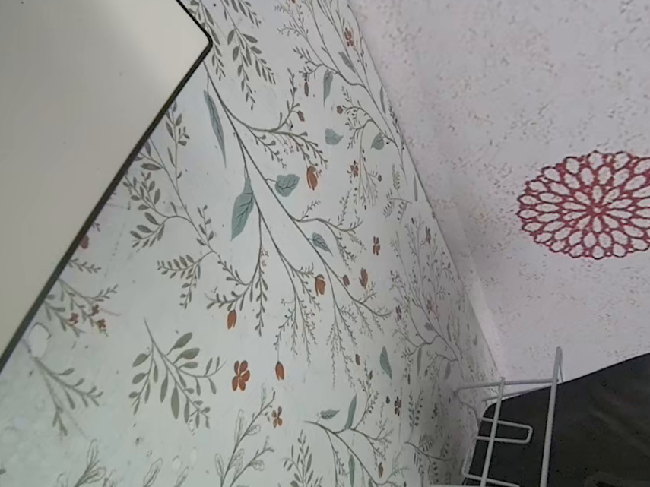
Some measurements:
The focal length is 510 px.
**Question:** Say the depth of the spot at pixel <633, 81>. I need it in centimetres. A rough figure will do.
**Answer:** 50 centimeters.

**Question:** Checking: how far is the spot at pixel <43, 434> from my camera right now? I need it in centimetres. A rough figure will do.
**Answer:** 19 centimeters.

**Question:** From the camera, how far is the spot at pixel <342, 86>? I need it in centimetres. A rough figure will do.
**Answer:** 43 centimeters.

